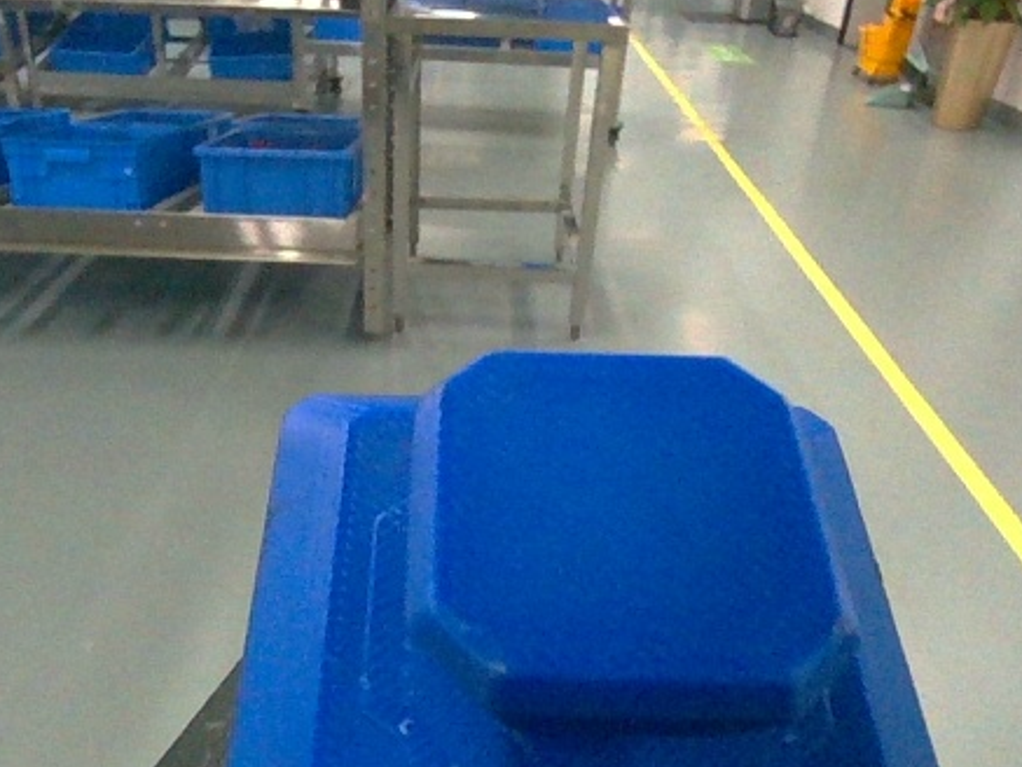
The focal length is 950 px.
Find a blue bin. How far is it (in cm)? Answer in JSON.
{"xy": [281, 164], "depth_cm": 212.7}
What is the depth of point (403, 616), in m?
0.06
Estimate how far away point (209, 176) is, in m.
2.14
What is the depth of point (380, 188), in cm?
221.9
